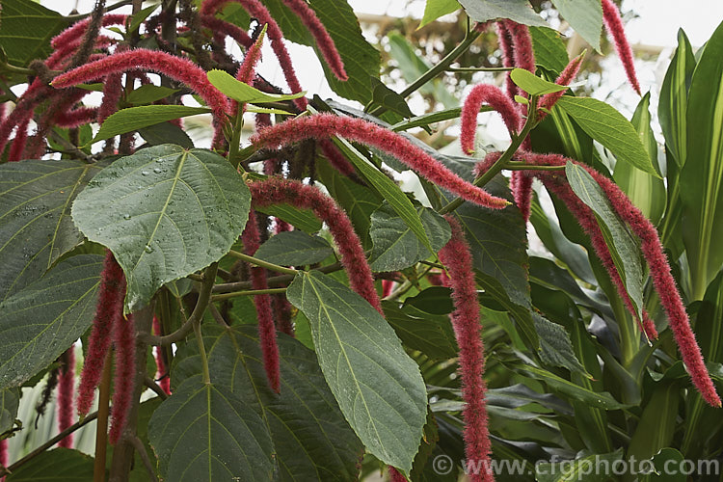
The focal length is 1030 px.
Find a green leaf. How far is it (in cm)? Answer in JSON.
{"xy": [363, 367], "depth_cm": 81.4}
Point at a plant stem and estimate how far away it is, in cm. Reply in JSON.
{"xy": [502, 158], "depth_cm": 98.5}
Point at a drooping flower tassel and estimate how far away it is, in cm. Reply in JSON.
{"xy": [376, 141], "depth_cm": 81.9}
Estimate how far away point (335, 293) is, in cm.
88.7
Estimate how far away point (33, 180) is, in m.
0.932
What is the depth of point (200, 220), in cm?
76.2
